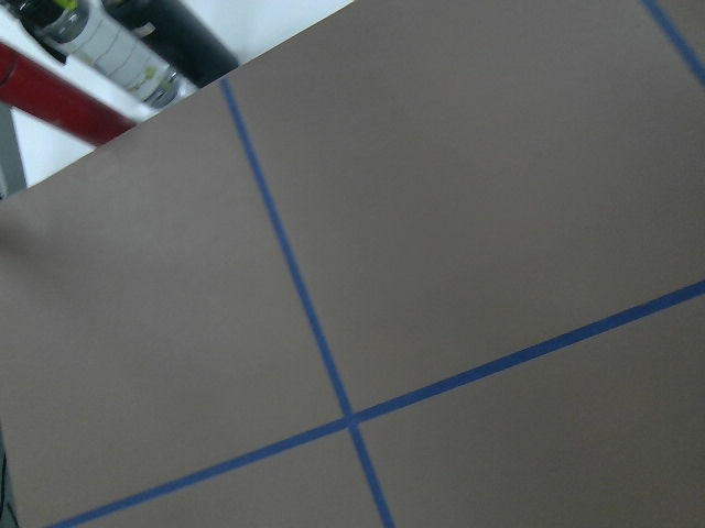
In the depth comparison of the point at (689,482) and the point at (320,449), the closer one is the point at (689,482).
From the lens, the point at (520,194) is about 44.5 centimetres away.
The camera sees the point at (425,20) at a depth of 49.7 centimetres.
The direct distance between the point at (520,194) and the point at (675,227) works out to 12.2 centimetres.
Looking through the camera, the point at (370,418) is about 45.3 centimetres away.
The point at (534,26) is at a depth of 46.4 centimetres.
